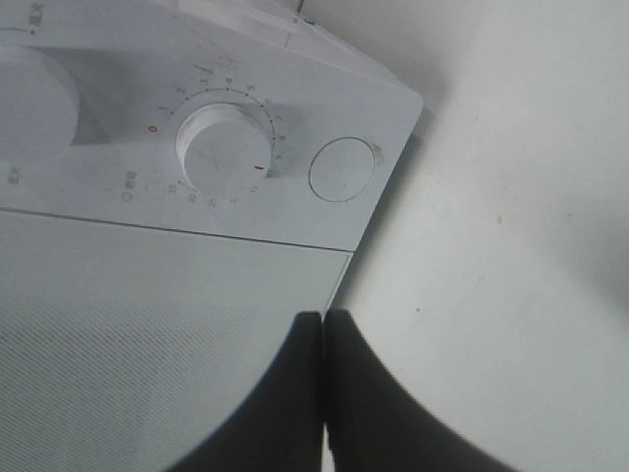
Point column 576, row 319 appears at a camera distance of 17.3 cm.
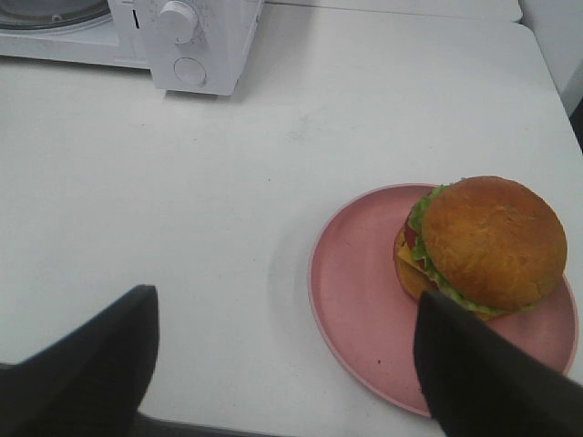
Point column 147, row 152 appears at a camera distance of 48.9 cm.
